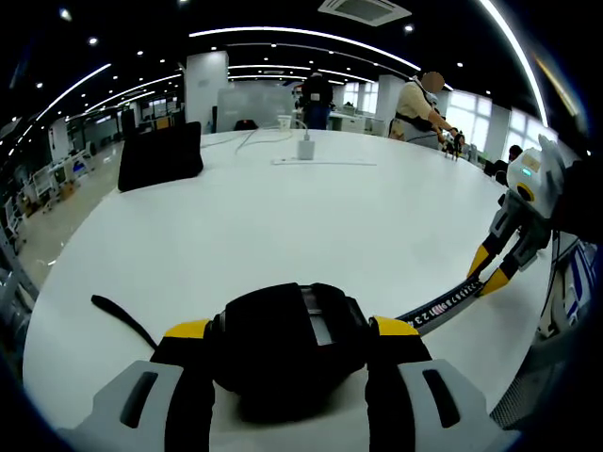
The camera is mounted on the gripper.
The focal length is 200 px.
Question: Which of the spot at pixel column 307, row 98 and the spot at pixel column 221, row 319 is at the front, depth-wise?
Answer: spot at pixel column 221, row 319

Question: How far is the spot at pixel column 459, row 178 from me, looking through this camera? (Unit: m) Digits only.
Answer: 0.638

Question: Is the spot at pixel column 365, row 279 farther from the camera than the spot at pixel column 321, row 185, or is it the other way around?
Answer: spot at pixel column 321, row 185

